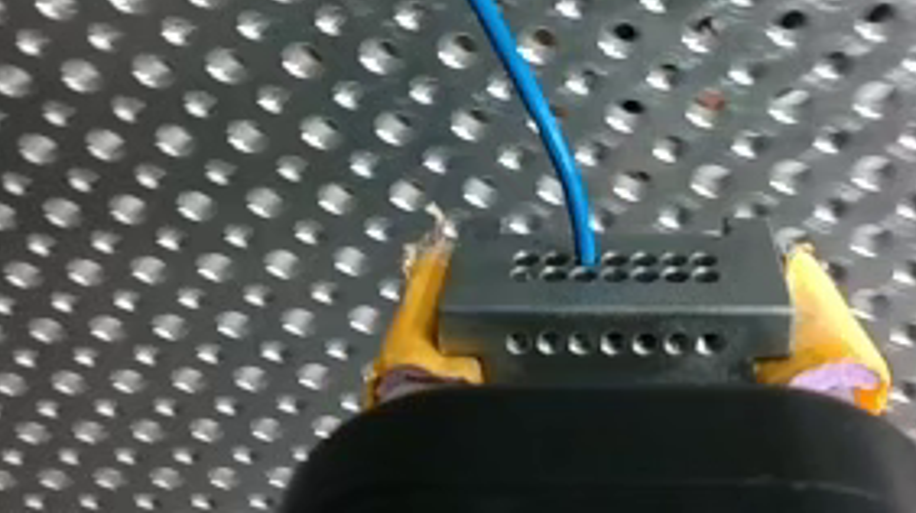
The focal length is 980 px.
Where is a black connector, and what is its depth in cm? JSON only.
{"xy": [615, 323], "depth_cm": 11.2}
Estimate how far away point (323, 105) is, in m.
0.251
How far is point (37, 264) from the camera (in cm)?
28.4
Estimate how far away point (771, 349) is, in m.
0.113
